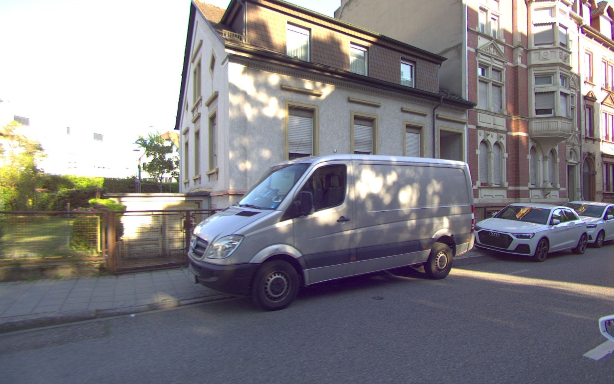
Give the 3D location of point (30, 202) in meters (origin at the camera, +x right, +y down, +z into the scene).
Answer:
(-10.32, 0.29, 11.65)

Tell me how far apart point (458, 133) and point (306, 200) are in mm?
13531

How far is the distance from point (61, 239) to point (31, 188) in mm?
6526

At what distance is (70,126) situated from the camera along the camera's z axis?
126ft

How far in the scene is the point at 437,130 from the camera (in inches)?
582

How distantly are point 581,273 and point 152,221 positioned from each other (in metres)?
12.1

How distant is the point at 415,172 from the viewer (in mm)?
6025

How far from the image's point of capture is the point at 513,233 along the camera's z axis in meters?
8.27

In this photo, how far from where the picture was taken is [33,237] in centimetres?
752

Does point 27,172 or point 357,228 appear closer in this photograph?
point 357,228

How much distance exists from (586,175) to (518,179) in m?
10.2

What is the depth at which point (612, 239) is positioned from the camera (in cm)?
1243

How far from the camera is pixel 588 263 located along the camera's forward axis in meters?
7.61

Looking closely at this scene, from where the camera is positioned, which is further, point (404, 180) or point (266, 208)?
point (404, 180)

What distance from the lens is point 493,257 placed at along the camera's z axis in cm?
852

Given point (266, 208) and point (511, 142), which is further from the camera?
point (511, 142)

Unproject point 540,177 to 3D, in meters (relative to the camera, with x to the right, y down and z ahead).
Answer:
(13.73, -0.98, 18.65)

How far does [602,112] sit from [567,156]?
7185 millimetres

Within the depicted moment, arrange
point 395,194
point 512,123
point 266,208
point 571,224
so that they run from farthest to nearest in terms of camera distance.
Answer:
point 512,123
point 571,224
point 395,194
point 266,208

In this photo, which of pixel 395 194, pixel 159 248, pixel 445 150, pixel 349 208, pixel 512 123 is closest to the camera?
pixel 349 208

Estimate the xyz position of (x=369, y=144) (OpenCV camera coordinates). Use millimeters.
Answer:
(2427, -1919, 12687)

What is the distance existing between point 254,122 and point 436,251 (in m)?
6.67

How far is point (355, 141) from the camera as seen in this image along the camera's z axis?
12.3 m
